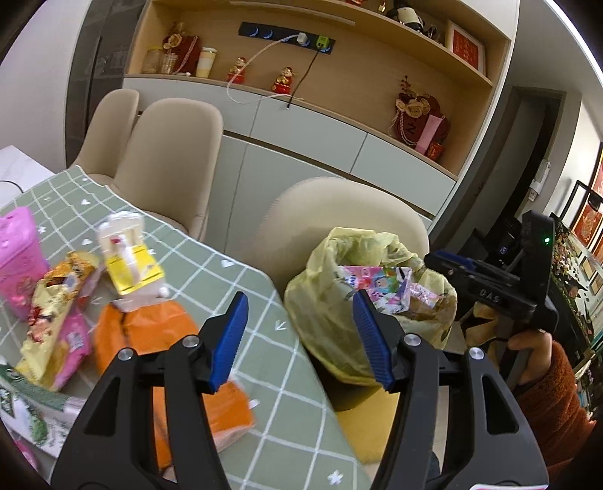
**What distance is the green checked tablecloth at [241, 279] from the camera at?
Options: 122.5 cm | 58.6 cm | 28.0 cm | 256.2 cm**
28.0 cm

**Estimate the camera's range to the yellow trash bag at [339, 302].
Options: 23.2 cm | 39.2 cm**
23.2 cm

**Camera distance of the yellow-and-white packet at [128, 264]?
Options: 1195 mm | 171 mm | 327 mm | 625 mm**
171 mm

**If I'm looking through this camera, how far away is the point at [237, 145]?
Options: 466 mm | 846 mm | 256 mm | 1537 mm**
846 mm

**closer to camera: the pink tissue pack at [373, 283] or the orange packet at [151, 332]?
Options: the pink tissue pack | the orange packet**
the orange packet

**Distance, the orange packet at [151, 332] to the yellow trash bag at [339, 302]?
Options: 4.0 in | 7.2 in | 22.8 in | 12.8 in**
7.2 in

